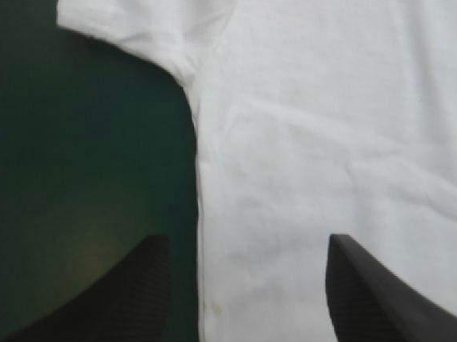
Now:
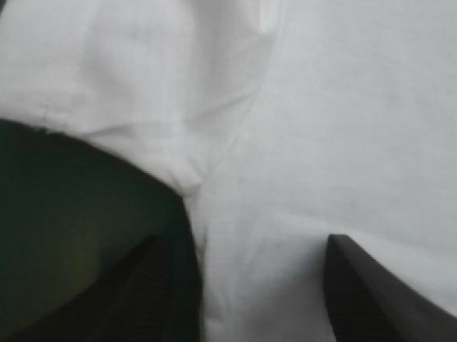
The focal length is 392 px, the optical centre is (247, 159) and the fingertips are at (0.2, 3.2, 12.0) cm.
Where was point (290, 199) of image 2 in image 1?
[255, 87]
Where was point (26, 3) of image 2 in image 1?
out of view
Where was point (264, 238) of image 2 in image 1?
[238, 113]
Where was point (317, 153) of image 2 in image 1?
[274, 61]
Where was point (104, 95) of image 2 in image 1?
[131, 14]
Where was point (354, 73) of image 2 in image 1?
[298, 7]
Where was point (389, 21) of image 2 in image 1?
out of view
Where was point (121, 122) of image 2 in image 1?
[142, 31]
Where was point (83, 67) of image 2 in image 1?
out of view
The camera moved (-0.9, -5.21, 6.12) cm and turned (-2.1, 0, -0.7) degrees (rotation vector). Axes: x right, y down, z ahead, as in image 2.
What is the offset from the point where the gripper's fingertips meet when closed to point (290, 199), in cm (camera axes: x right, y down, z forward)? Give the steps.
Same point in image 1: (255, 87)
Lens distortion: small
With the camera's turn undone = (255, 87) rotated by (2.1, 0, 0.7) degrees = (256, 72)
Parallax in y = 72 - 199 = -127 px
Pixels from centre = 72 - 159 = -87 px
Depth = (focal length · move down - pixels from centre · move ahead) / parallax = (392 · (-5.21) - (-87) · 6.12) / (-127) = (-2042.32 - (-532.44)) / (-127) = -1509.88 / (-127) = 11.9 cm
Right of the camera = (x - centre x) · depth / focal length = (290 - 247) · 11.9 / 392 = 1.3 cm
Down from the camera = (y - centre y) · depth / focal length = (199 - 159) · 11.9 / 392 = 1.2 cm
From the fingertips = (right, down, depth) - fingertips = (1.3, 1.2, 11.9) - (0.2, 3.2, 12.0) = (1.1, -2.0, -0.1) cm
Between the fingers? maybe
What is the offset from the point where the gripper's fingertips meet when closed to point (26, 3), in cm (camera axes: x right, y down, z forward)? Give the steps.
Same point in image 1: out of view, so can't triangulate
Depth ≈ 12.3 cm
Right of the camera ≈ -6.8 cm
Down from the camera ≈ -4.8 cm
From the fingertips = (right, down, depth) - fingertips = (-6.8, -4.8, 12.3) - (0.2, 3.2, 12.0) = (-7.0, -8.0, 0.3) cm
Between the fingers? no
